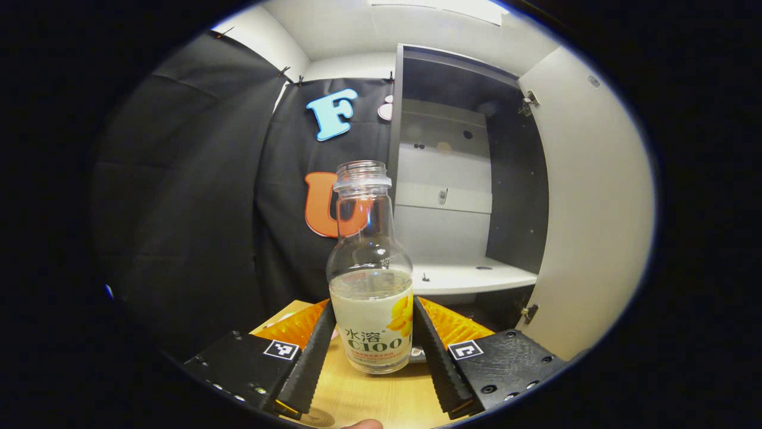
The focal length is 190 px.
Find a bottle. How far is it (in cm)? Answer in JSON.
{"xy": [369, 270], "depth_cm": 10.9}
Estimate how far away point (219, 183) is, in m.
0.513
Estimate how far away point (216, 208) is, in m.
0.513
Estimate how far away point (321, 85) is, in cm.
74.0
